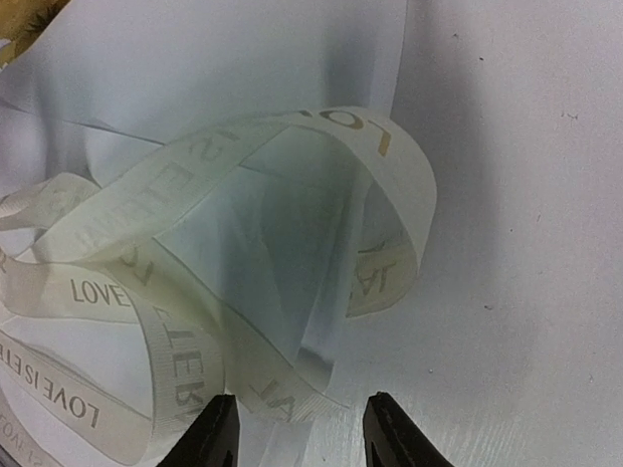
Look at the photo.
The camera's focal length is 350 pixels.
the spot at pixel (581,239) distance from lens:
99 mm
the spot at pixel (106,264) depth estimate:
119 mm
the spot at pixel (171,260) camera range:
119 mm
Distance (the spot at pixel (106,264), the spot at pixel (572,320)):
178 mm
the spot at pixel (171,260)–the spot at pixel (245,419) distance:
75 mm
